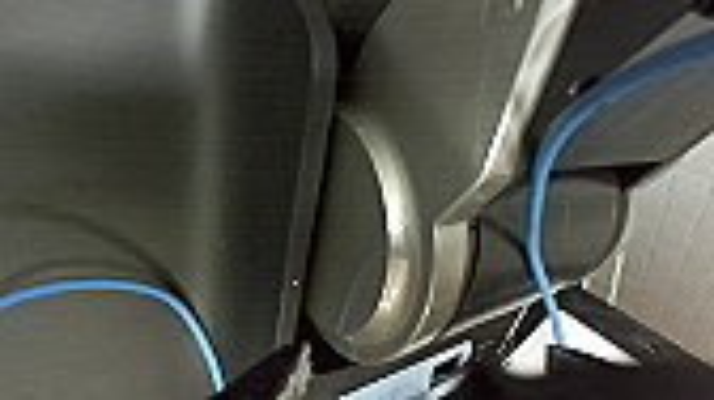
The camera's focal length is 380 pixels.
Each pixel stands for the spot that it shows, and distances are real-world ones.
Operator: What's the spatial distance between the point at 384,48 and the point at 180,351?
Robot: 0.166 m.
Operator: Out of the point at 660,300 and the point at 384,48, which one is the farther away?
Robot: The point at 660,300.
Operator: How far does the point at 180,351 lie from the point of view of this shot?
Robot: 0.185 m.
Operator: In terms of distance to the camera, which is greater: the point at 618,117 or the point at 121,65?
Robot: The point at 121,65.
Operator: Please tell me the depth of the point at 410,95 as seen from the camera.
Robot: 0.127 m.
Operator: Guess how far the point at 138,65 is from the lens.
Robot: 0.141 m.
